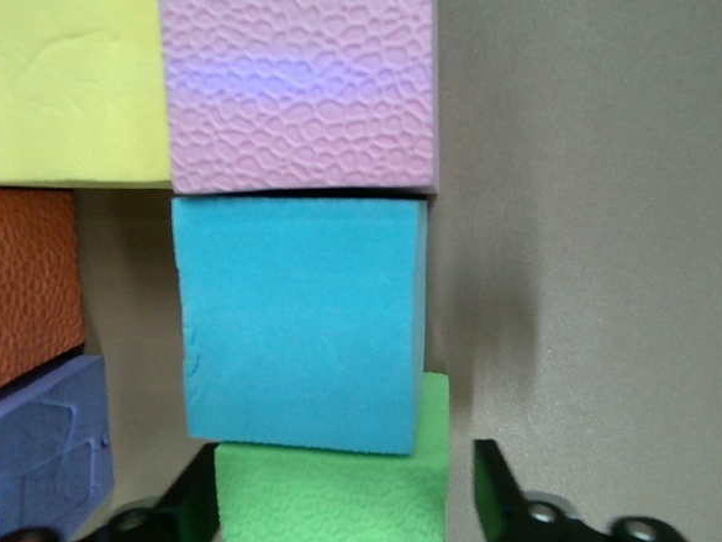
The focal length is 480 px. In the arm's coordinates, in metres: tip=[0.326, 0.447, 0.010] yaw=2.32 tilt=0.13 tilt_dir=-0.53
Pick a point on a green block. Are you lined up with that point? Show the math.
Green block: pixel (301, 510)
Where the gripper would land: (351, 452)
Offset right in the picture ≈ -0.005 m
Offset up in the picture ≈ 0.006 m (measured parallel to the ground, though from here the point appears below the landing spot)
Picture right, in the arm's axes = (cos(yaw), sin(yaw)) = (cos(2.32), sin(2.32)) = (-0.681, 0.732)
Picture up, in the arm's axes = (-sin(yaw), cos(yaw)) = (-0.732, -0.681)
Move = offset right × picture right + offset up × picture up = -0.005 × (-0.681, 0.732) + 0.006 × (-0.732, -0.681) = (-0.001, -0.008) m
Goal = tip + move = (0.326, 0.447) + (-0.001, -0.008) = (0.325, 0.439) m
Distance to move = √((-0.001)² + (-0.008)²) = 0.008 m
Lined up (within 0.02 m)? 0.008 < 0.02, so yes
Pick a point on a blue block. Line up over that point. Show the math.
Blue block: pixel (301, 289)
Where the gripper would land: (351, 452)
Offset right in the picture ≈ -0.003 m
Offset up in the picture ≈ 0.064 m
Picture right, in the arm's axes = (cos(yaw), sin(yaw)) = (cos(2.32), sin(2.32)) = (-0.681, 0.732)
Picture up, in the arm's axes = (-sin(yaw), cos(yaw)) = (-0.732, -0.681)
Move = offset right × picture right + offset up × picture up = -0.003 × (-0.681, 0.732) + 0.064 × (-0.732, -0.681) = (-0.045, -0.046) m
Goal = tip + move = (0.326, 0.447) + (-0.045, -0.046) = (0.281, 0.401) m
Distance to move = √((-0.045)² + (-0.046)²) = 0.064 m
Lined up before moving (within 0.02 m)? 0.064 ≥ 0.02, so no
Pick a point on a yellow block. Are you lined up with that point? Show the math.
Yellow block: pixel (74, 59)
Where the gripper would land: (351, 452)
Offset right in the picture ≈ -0.053 m
Offset up in the picture ≈ 0.116 m
Picture right, in the arm's axes = (cos(yaw), sin(yaw)) = (cos(2.32), sin(2.32)) = (-0.681, 0.732)
Picture up, in the arm's axes = (-sin(yaw), cos(yaw)) = (-0.732, -0.681)
Move = offset right × picture right + offset up × picture up = -0.053 × (-0.681, 0.732) + 0.116 × (-0.732, -0.681) = (-0.049, -0.118) m
Goal = tip + move = (0.326, 0.447) + (-0.049, -0.118) = (0.277, 0.329) m
Distance to move = √((-0.049)² + (-0.118)²) = 0.128 m
Lined up (within 0.02 m)? 0.128 ≥ 0.02, so no
